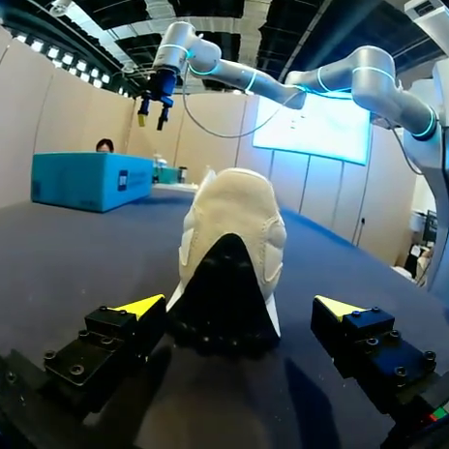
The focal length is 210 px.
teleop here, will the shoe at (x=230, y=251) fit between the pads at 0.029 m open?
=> Nope
